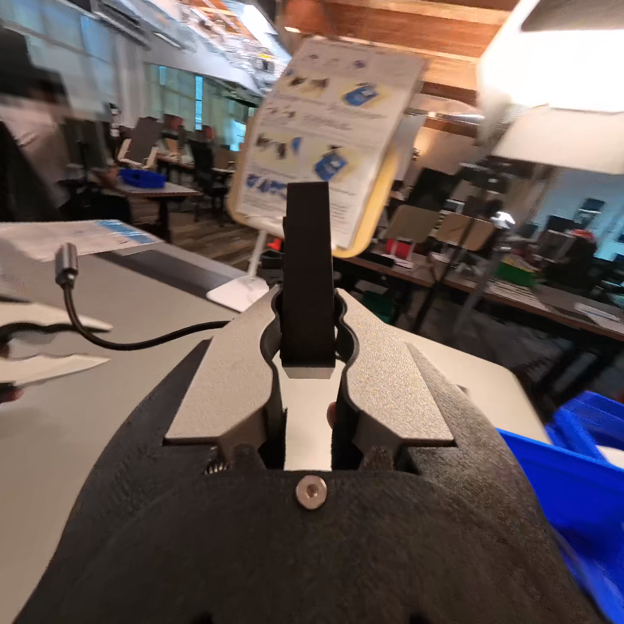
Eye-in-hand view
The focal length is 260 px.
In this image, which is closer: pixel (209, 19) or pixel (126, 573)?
pixel (126, 573)
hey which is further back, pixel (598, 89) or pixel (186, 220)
pixel (186, 220)
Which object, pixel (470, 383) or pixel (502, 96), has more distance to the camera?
pixel (470, 383)
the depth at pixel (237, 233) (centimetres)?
roughly 400 centimeters
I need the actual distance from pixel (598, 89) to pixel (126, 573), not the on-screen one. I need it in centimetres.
roughly 63 centimeters
